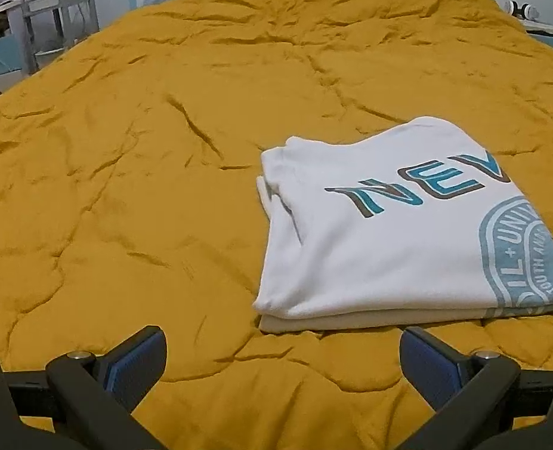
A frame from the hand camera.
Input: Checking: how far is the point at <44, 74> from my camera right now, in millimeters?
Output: 986 mm
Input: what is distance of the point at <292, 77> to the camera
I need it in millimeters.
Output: 830 mm
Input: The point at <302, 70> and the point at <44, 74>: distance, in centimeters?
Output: 67.0 cm
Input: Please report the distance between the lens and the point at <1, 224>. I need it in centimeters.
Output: 43.9 cm
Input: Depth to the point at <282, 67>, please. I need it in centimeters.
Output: 89.7 cm
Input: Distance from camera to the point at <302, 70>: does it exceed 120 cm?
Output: no
